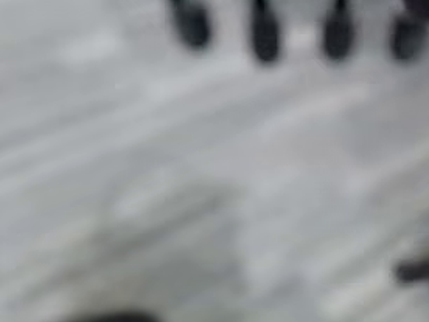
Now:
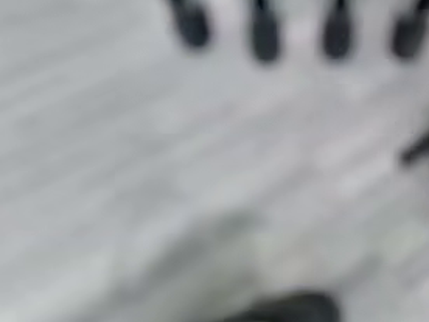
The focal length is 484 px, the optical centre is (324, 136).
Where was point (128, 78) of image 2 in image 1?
[104, 160]
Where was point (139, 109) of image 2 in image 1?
[112, 198]
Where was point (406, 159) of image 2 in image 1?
[405, 278]
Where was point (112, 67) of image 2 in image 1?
[88, 146]
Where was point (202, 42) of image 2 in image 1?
on the gripper
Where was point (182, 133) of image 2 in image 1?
[157, 229]
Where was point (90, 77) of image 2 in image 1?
[62, 156]
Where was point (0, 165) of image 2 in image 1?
out of view
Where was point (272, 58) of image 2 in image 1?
on the gripper
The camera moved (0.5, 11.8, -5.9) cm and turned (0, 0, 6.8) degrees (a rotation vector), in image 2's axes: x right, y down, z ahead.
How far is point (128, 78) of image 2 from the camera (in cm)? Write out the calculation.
Match in image 1: (104, 160)
Lens distortion: small
Without the rotation = (104, 160) rotated by (0, 0, -6.8) degrees = (108, 186)
Disparity in y = 186 - 78 = 108 px
Pixels from centre = 186 - 136 = 50 px
Depth = (focal length · move down - pixels from centre · move ahead) / disparity = (484 · 11.8 - 50 · (-5.9)) / 108 = (5711.2 - (-295)) / 108 = 6006.2 / 108 = 55.6 cm
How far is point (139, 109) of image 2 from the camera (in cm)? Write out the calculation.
Match in image 1: (112, 198)
Lens distortion: small
Without the rotation = (112, 198) rotated by (0, 0, -6.8) degrees = (121, 223)
Disparity in y = 223 - 109 = 114 px
Pixels from centre = 223 - 136 = 87 px
Depth = (focal length · move down - pixels from centre · move ahead) / disparity = (484 · 11.8 - 87 · (-5.9)) / 114 = (5711.2 - (-513.3)) / 114 = 6224.5 / 114 = 54.6 cm
